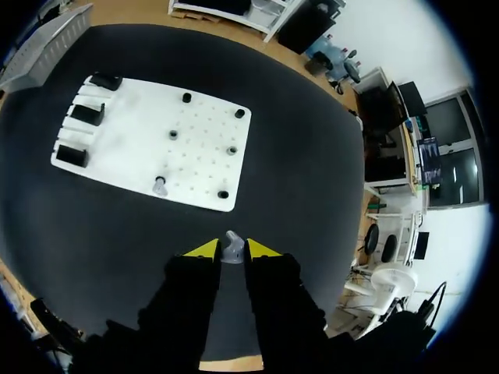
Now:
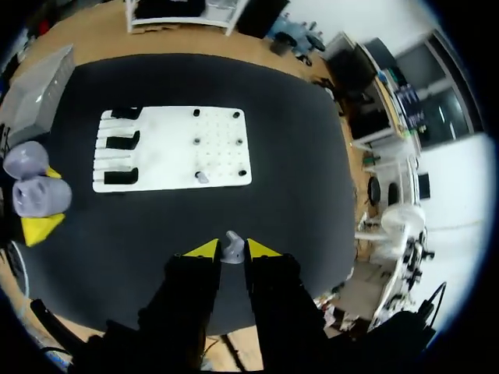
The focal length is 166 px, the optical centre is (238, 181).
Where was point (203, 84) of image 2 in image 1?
[211, 68]
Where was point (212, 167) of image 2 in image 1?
[184, 174]
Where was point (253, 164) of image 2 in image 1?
[242, 186]
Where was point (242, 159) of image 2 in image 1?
[228, 175]
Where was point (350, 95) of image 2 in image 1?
[374, 134]
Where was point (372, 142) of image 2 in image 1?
[382, 188]
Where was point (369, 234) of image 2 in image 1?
[354, 285]
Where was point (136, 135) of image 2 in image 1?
[102, 108]
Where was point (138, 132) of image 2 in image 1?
[103, 104]
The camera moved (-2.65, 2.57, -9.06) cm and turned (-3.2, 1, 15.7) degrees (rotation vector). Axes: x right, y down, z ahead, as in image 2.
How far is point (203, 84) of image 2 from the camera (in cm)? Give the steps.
In image 1: (211, 68)
Lens distortion: too large to triangulate
Estimated depth ≈ 31.1 cm
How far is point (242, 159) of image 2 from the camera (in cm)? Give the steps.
In image 1: (228, 175)
Lens distortion: small
Without the rotation = (228, 175) rotated by (3.2, -1, -15.7) degrees = (223, 169)
Parallax in x = 223 − 242 = -19 px
Pixels from centre = 223 − 238 = -15 px
Depth = (focal length × move right − pixels from centre × move ahead) ÷ parallax = (166 × (-2.65) − (-15) × (-9.06)) ÷ (-19) = (-439.9 − 135.9) ÷ (-19) = -575.8 ÷ (-19) = 30.3 cm
